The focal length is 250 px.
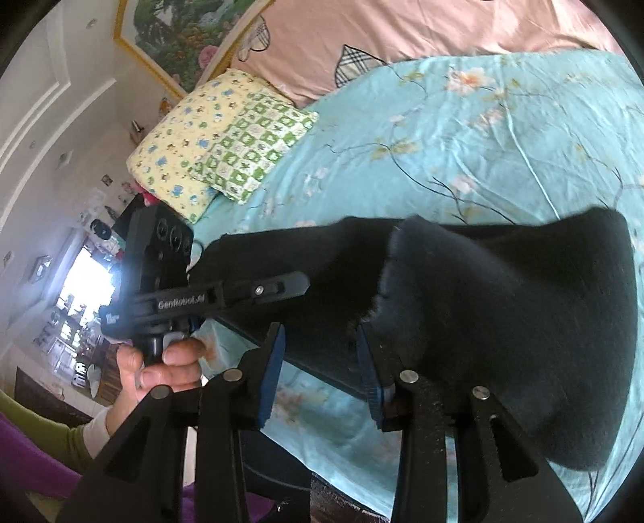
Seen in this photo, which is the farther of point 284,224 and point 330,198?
point 284,224

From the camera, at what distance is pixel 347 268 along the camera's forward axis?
8.83 inches

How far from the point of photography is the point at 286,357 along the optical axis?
0.22 m

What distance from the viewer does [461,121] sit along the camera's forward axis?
0.873 feet

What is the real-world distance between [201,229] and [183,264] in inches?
18.97

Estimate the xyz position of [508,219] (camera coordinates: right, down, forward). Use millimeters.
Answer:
(149, -36, 151)

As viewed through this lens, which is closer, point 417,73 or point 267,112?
point 417,73

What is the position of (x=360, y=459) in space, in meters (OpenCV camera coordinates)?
(0.026, 0.124, 0.121)

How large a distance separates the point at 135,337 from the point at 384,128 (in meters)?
0.45

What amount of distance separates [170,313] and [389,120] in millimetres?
437

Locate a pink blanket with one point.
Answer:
[362,36]

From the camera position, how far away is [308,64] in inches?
20.73

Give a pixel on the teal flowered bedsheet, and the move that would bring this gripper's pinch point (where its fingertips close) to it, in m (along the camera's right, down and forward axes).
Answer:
(442,133), offset (0.170, -0.219, 0.148)

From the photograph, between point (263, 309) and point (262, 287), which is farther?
point (263, 309)

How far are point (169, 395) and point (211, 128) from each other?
2.554ft

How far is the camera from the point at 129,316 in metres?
0.14

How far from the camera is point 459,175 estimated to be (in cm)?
22.3

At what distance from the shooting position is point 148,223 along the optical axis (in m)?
0.17

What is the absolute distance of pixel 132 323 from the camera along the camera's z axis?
139mm
